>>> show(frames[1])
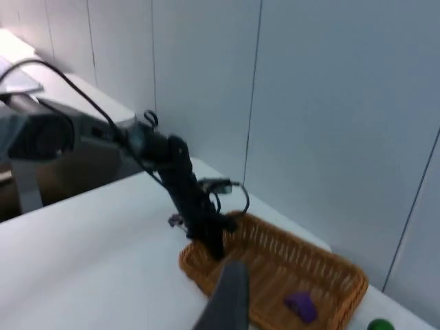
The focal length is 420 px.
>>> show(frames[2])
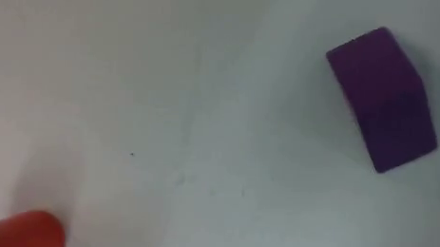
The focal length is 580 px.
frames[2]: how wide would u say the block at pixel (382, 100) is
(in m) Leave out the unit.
0.029

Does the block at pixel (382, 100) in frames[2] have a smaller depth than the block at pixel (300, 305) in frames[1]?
yep

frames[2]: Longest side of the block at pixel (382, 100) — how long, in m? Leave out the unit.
0.059

